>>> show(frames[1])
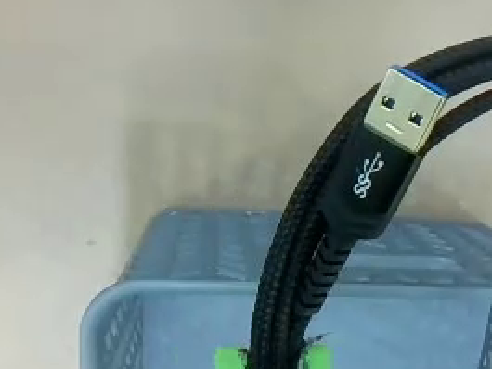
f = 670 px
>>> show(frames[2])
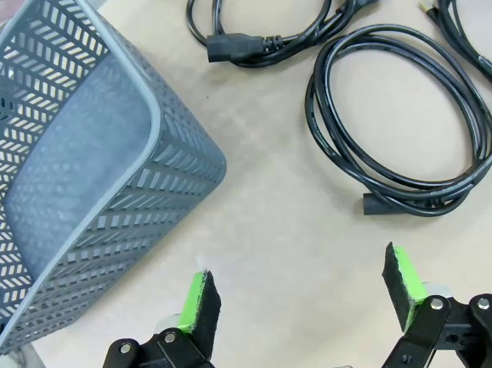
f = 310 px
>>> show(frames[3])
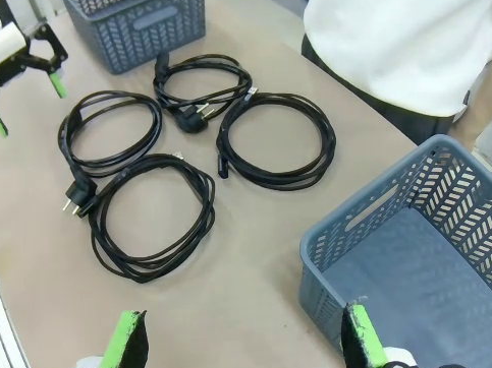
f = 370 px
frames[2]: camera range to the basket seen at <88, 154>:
30 centimetres
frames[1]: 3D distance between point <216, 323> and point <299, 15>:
17 centimetres
